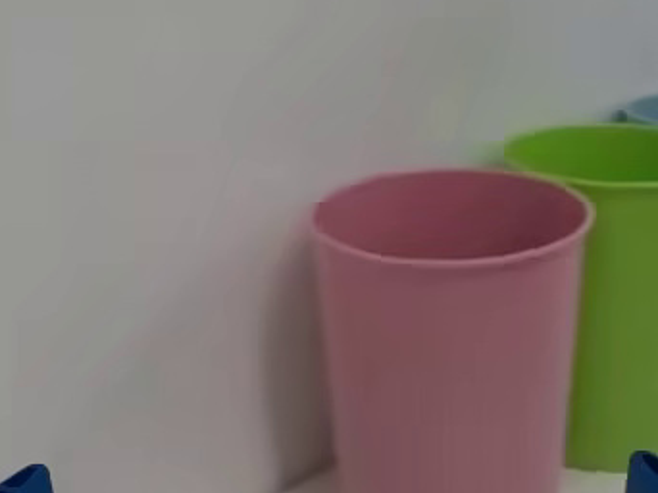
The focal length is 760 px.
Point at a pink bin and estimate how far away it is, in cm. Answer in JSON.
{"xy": [451, 334], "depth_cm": 38.7}
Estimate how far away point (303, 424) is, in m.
0.551
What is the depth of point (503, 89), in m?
0.576
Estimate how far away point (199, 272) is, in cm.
46.3
